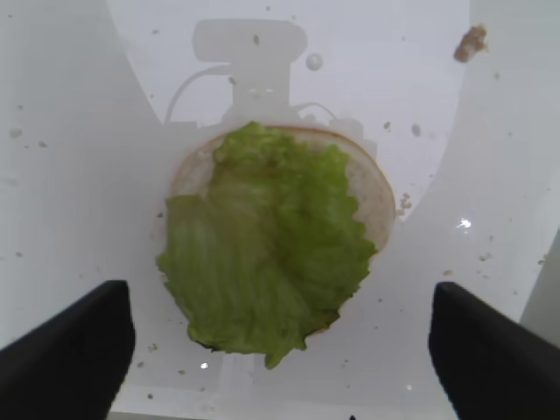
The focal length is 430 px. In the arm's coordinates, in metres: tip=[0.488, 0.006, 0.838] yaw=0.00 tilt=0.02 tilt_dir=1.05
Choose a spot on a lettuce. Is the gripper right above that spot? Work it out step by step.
Lettuce: pixel (263, 262)
Going straight down, the gripper lands at: (280, 250)
Error right in the image ≈ -0.006 m
Error up in the image ≈ -0.005 m
Image right, in the arm's axes = (cos(yaw), sin(yaw)) = (cos(0.00), sin(0.00)) = (1.000, 0.000)
Image up, in the arm's axes = (-sin(yaw), cos(yaw)) = (0.000, 1.000)
Move = error right * image right + error up * image up = -0.006 * (1.000, 0.000) + (-0.005) * (0.000, 1.000) = (-0.006, -0.005) m
Goal = tip + move = (0.488, 0.006) + (-0.006, -0.005) = (0.482, 0.001) m
Length of the move = sqrt((-0.006)^2 + (-0.005)^2) = 0.008 m
Lined up (within 0.02 m)? 0.008 < 0.02, so yes
